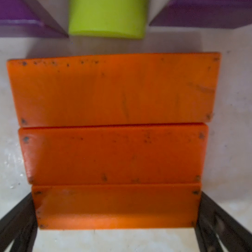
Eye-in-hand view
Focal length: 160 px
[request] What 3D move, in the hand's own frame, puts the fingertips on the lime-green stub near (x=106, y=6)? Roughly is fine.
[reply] 0 cm left, 9 cm up, 1 cm forward
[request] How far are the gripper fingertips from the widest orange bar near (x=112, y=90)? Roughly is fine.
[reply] 7 cm
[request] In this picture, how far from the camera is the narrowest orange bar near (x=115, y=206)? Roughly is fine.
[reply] 8 cm
